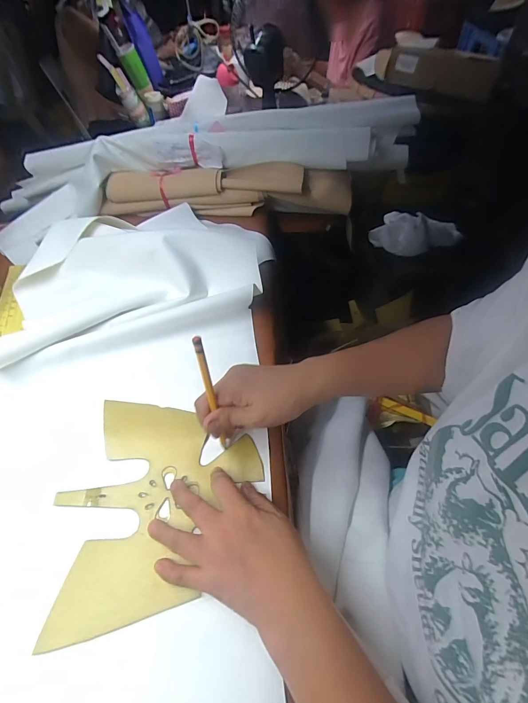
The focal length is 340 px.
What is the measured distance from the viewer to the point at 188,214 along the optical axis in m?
0.688

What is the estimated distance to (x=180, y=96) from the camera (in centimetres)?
118.7

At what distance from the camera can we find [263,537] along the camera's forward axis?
29.2 cm

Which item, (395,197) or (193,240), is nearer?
(193,240)

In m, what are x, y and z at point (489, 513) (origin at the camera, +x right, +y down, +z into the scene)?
(0.143, 0.102, 0.216)

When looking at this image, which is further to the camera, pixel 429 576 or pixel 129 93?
pixel 129 93

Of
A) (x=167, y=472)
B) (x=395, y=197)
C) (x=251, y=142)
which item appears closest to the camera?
(x=167, y=472)

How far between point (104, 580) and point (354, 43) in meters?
2.013

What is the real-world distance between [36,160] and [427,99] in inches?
33.97

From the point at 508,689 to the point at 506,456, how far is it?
11.9 cm

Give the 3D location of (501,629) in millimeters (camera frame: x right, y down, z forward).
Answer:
(139, 162, 199)

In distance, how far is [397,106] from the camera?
2.274ft

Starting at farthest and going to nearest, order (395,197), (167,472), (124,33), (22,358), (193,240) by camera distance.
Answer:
(124,33) → (395,197) → (193,240) → (22,358) → (167,472)

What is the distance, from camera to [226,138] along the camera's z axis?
668 millimetres

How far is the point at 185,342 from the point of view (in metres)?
0.490

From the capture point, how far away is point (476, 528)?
0.222m

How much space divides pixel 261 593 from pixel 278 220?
737 mm

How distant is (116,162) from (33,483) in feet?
2.063

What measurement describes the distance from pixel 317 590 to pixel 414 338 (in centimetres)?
26.3

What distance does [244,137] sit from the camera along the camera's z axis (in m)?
0.689

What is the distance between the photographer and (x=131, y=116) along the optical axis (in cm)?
127.1

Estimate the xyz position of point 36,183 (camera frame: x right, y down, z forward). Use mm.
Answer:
(-515, -380, 772)

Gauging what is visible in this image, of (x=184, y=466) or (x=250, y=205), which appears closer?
(x=184, y=466)
